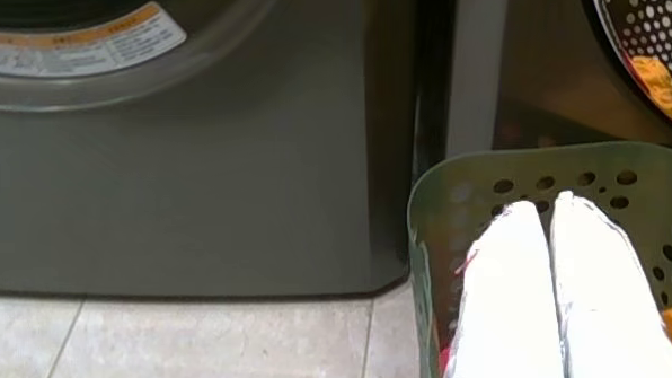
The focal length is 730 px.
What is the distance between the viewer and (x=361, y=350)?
0.853 metres

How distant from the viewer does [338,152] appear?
0.734m

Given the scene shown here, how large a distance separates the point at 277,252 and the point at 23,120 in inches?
10.74

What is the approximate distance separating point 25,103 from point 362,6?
31.3 cm

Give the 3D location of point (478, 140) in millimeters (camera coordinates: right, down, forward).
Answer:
(136, -47, 686)

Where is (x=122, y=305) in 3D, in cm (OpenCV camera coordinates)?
(-24.6, 14.0, 92.2)

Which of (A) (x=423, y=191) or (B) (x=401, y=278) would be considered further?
(B) (x=401, y=278)

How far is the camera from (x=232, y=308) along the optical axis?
2.980ft

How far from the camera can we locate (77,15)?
0.690 m

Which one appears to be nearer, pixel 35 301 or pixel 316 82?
pixel 316 82

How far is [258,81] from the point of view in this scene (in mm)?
678

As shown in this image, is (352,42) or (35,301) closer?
(352,42)

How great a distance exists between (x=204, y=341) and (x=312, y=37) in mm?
404

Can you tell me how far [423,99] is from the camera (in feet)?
2.414

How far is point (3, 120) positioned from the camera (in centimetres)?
72.7

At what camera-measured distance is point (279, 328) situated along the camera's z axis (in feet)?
2.895

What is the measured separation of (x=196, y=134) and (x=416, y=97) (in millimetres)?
208

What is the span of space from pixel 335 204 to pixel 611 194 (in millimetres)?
288

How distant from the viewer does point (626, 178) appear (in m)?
0.648

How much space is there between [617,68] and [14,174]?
57.5cm

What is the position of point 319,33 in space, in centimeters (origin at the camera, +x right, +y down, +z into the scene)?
(-1.0, -13.0, 64.0)
